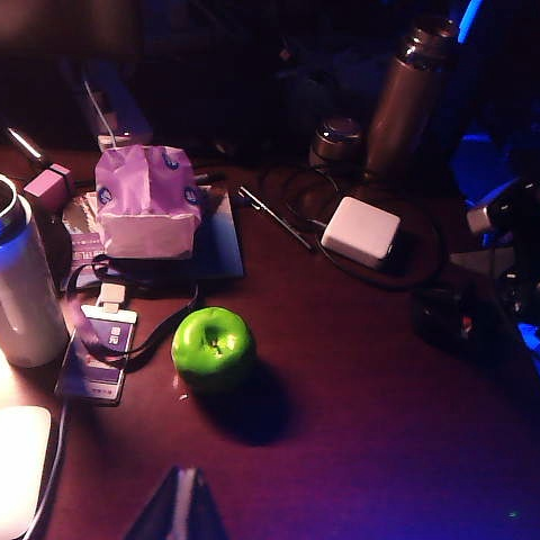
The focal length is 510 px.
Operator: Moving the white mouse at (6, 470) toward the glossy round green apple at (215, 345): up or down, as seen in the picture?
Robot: up
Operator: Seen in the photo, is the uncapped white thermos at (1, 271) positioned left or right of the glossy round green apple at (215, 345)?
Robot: left
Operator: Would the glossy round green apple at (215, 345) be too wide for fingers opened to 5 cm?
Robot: yes
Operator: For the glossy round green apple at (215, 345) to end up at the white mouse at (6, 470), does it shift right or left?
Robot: left
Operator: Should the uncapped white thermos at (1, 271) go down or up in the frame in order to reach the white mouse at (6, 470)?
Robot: down
